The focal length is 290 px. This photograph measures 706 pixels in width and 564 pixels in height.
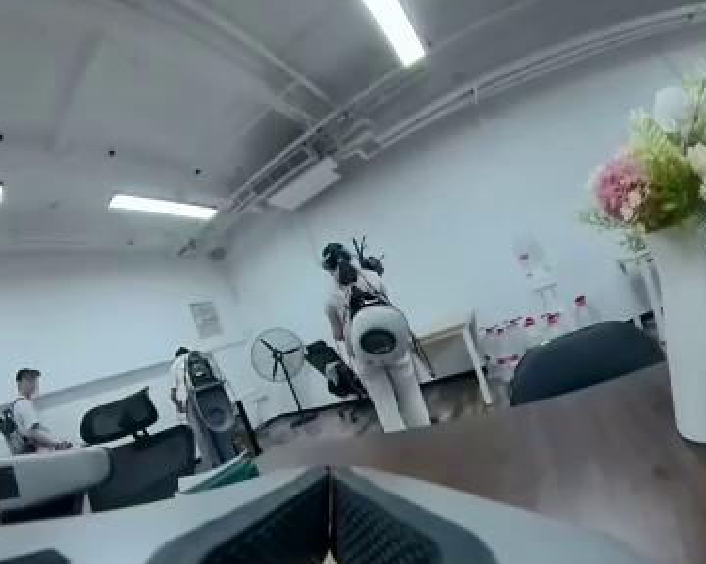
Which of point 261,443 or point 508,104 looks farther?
point 261,443

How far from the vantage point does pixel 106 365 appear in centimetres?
261.2

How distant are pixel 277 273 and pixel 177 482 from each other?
3483mm

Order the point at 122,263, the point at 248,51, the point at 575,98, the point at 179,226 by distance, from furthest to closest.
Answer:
1. the point at 179,226
2. the point at 122,263
3. the point at 575,98
4. the point at 248,51

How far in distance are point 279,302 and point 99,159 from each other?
277.5cm

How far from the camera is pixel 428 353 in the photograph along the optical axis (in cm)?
325.2

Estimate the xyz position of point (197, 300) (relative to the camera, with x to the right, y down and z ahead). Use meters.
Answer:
(-2.244, 0.231, 3.957)

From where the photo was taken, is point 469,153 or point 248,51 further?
point 469,153

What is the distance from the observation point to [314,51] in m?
2.457

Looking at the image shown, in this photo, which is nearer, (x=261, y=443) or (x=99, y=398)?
(x=99, y=398)

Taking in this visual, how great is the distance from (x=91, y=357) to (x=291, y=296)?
2581 millimetres

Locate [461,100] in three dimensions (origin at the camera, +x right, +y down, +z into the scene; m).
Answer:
(1.062, -1.786, 2.659)

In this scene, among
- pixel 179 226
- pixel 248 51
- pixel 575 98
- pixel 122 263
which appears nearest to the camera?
pixel 248 51

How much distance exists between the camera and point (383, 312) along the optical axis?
134.5 centimetres

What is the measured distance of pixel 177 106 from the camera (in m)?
2.268

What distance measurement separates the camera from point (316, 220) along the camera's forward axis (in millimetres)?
3854

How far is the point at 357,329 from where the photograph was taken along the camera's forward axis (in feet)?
4.411

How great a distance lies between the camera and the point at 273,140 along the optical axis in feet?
10.656

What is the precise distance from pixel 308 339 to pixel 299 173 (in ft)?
6.900

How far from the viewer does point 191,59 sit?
5.979 ft

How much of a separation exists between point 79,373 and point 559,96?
576.5 centimetres

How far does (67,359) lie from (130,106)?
8.419 feet

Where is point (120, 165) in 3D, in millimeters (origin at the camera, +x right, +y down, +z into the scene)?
(-2281, -1236, 2436)
